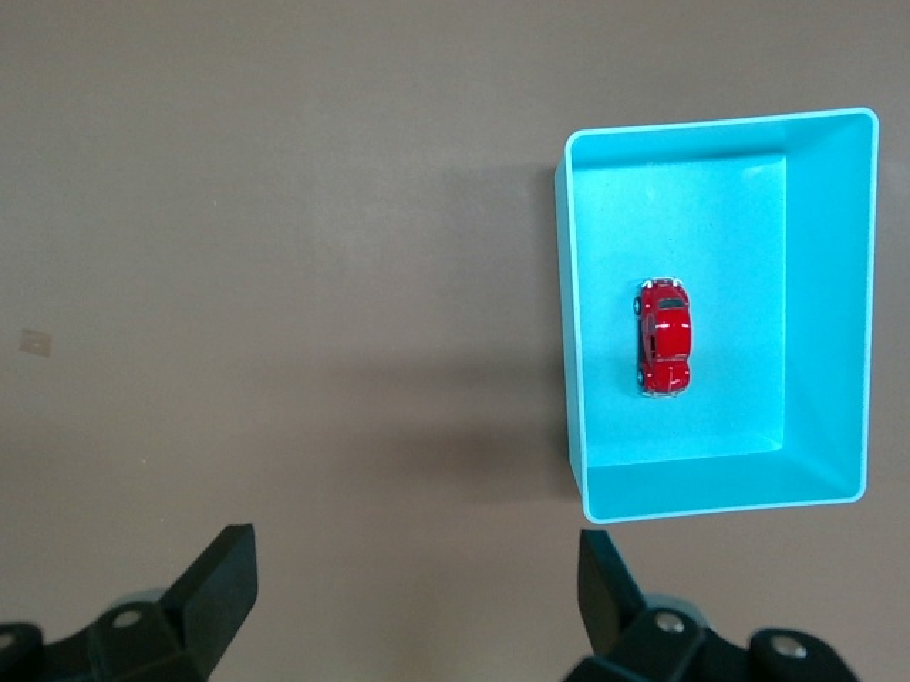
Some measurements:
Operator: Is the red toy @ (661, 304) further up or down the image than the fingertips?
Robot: up
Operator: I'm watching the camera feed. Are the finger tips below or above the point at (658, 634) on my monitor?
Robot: above
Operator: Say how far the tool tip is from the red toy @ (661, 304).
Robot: 39.9 cm
